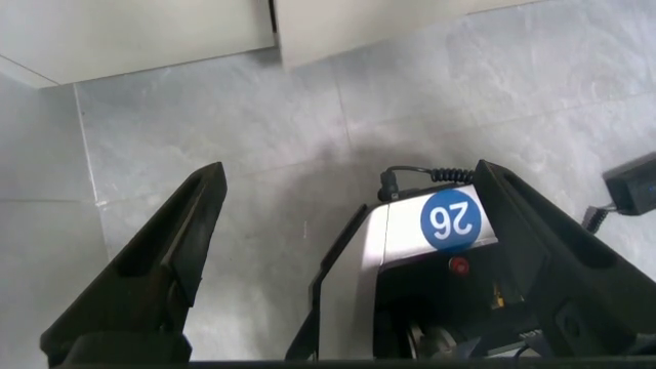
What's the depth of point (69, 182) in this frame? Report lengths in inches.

Maybe 24.2in.

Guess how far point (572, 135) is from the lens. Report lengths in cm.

I'd say 81.5cm.

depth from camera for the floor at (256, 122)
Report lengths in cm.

Maybe 75.5cm.

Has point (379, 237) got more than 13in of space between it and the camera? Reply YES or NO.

YES.

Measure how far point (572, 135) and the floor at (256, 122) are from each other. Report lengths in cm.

Approximately 76.4cm.

